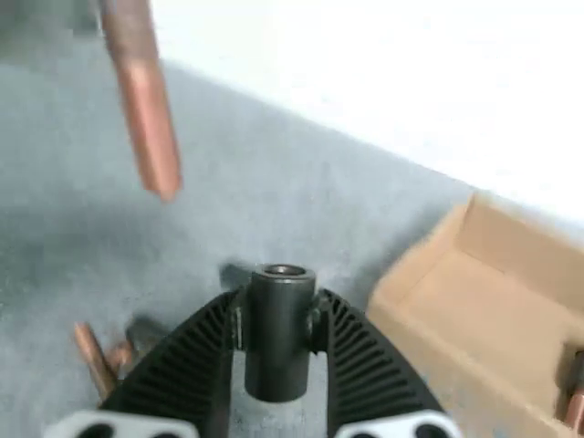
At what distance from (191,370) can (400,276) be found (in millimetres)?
206

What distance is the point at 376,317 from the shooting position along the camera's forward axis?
0.25 metres

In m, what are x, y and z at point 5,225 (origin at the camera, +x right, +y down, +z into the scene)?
(-0.236, 0.005, 0.328)

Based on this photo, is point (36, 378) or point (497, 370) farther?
point (497, 370)

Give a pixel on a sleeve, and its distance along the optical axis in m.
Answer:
(280,329), 0.115 m

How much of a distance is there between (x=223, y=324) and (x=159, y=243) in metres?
0.24

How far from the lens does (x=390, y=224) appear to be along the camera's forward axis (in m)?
0.38

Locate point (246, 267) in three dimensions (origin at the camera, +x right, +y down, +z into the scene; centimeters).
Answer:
(-4.3, 3.7, 31.9)

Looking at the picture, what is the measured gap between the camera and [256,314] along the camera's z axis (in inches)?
4.58

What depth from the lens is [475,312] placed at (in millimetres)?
308

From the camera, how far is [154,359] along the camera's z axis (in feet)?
0.29

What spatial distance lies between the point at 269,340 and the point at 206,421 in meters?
0.04

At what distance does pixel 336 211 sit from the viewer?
1.267 feet

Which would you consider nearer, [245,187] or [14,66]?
[245,187]

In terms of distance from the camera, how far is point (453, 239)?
1.147 ft

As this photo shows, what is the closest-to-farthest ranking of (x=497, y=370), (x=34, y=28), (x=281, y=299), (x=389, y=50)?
(x=281, y=299) → (x=497, y=370) → (x=389, y=50) → (x=34, y=28)

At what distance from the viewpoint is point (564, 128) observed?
1.249 ft

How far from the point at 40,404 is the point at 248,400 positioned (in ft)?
0.37
